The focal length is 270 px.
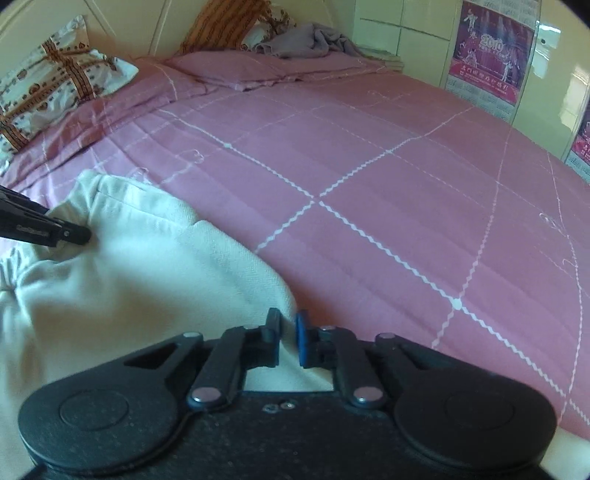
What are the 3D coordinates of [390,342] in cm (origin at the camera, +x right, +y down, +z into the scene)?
(3.4, 3.0, 8.4)

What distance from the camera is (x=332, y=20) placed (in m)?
1.008

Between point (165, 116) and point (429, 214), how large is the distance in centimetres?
44.6

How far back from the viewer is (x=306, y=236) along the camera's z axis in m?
0.246

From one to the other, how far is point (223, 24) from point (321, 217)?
2.585 ft

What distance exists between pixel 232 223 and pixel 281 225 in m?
0.046

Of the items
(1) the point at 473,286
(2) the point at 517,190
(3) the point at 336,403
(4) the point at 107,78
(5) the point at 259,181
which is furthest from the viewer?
(4) the point at 107,78

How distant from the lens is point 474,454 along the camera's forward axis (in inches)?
1.26

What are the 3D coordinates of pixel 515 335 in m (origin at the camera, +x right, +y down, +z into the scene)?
(0.202, 0.075, 0.177)

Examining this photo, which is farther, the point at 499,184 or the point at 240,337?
the point at 499,184

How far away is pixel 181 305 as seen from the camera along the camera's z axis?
0.173 metres

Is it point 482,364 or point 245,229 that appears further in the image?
point 245,229

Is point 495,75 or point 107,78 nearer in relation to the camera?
point 107,78

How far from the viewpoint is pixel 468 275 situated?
0.218 m

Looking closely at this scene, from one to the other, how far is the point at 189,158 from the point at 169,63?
48.9cm

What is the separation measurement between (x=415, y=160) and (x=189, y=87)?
455 millimetres

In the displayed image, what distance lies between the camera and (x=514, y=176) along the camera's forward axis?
38.2 centimetres

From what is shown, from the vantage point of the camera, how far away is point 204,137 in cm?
35.7

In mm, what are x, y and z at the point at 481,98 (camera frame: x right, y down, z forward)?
(948, -759, 960)

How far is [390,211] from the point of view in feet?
0.870

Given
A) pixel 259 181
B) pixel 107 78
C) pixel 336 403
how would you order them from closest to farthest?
pixel 336 403 < pixel 259 181 < pixel 107 78

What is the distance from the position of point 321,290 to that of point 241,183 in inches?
5.97

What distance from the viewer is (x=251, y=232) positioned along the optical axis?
9.80 inches
